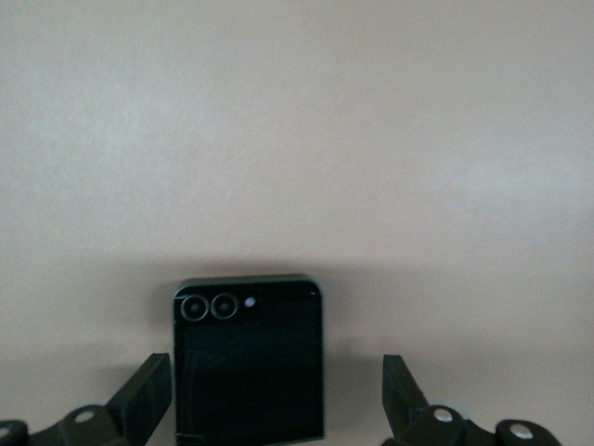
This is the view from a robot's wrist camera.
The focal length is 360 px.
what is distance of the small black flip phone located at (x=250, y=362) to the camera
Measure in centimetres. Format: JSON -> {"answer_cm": 14.9}
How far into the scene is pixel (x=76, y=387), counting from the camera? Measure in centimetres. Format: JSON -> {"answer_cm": 16.9}
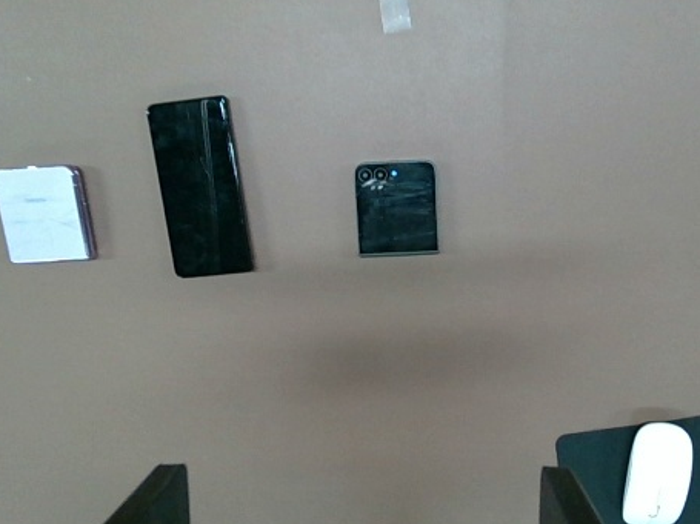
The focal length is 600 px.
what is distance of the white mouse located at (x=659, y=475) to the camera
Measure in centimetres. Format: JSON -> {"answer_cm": 54.0}
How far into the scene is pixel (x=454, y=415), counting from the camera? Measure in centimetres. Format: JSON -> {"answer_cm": 57.0}
